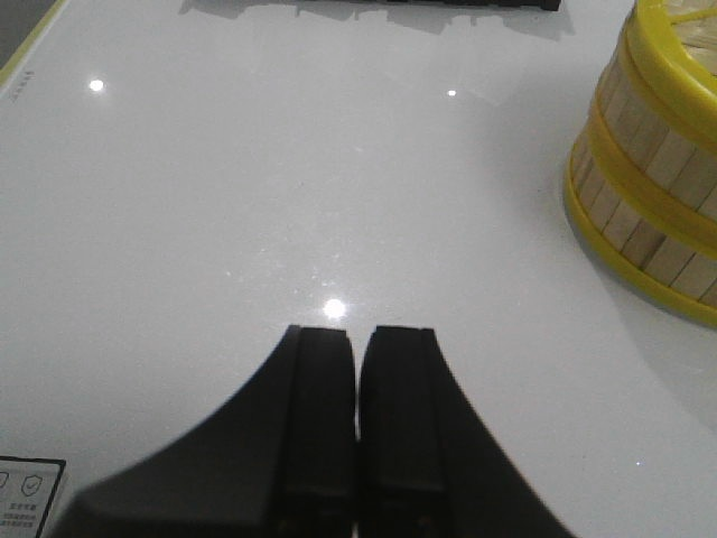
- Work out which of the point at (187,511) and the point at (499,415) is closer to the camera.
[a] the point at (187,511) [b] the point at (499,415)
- a
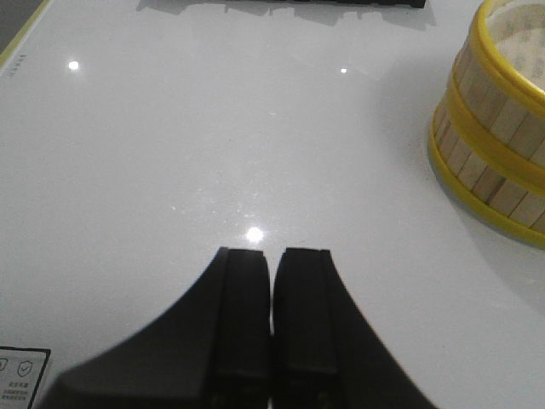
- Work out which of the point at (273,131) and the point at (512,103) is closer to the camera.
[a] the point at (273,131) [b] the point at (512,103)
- b
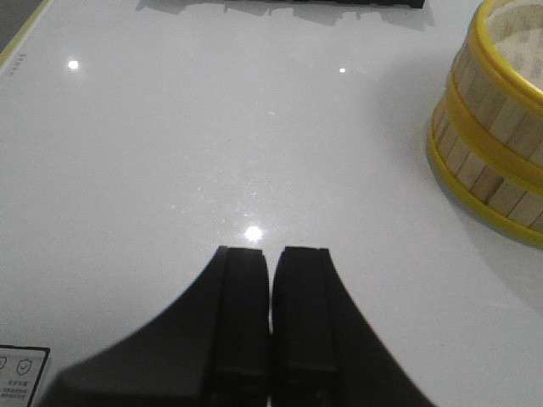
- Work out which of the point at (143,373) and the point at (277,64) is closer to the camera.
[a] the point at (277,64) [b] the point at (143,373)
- b
